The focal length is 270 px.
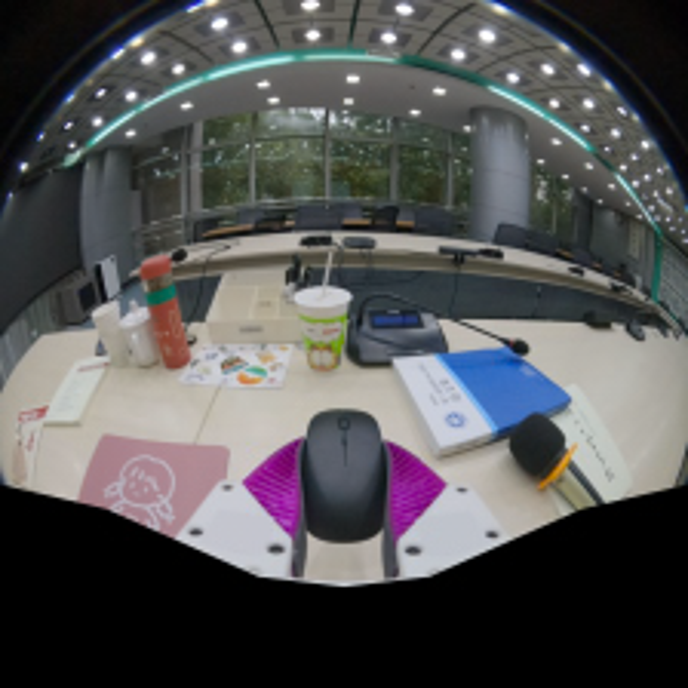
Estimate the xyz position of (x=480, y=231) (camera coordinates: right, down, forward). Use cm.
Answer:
(197.9, -161.7, 330.4)

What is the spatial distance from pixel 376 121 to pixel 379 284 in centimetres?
425.7

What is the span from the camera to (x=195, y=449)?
30.7cm

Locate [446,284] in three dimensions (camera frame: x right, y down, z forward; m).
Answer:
(0.749, -0.432, 1.837)

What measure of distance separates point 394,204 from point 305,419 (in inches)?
202.30

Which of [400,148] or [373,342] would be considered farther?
[400,148]

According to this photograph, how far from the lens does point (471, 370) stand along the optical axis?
0.440 metres

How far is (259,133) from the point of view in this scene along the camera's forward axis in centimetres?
355.8

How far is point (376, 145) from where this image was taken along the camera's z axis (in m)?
3.996

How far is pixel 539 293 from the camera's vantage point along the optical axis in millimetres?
2008

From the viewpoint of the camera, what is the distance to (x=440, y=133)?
12.497 ft

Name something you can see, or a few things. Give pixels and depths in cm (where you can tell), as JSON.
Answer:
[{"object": "pink mouse mat", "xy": [148, 480], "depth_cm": 24.4}, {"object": "light wooden table", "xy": [308, 406], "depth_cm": 39.8}, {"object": "black computer mouse", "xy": [345, 471]}, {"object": "green-and-white cup", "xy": [324, 324], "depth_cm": 41.4}, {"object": "blue book", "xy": [486, 391], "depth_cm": 38.5}, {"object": "orange bottle", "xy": [164, 311], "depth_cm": 41.4}]

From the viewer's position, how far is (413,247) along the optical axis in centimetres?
160.9

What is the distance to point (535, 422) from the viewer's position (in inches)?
10.28

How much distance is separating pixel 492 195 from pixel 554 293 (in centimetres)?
182.7

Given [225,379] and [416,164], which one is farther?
[416,164]

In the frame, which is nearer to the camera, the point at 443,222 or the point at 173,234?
the point at 443,222

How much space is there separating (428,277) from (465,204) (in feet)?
13.575
